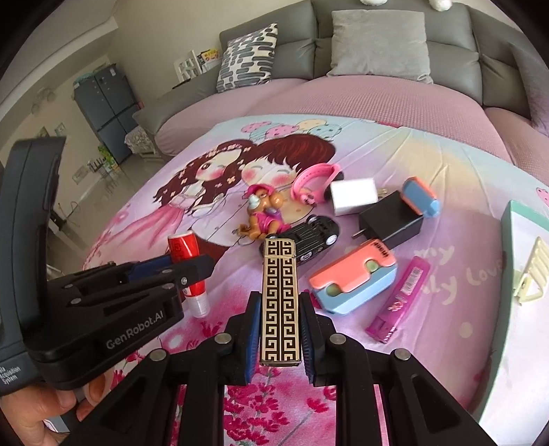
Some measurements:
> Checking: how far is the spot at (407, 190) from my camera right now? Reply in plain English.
The depth is 150 mm.
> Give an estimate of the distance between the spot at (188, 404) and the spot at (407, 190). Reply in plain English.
Estimated: 189 mm.
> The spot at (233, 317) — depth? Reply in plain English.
94 mm from the camera.
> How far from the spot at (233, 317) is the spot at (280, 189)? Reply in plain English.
~200 mm
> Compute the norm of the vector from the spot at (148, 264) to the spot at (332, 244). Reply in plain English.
I get 163 mm.
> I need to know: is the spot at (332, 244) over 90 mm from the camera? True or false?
true
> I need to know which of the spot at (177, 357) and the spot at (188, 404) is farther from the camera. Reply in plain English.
The spot at (177, 357), I'd say.
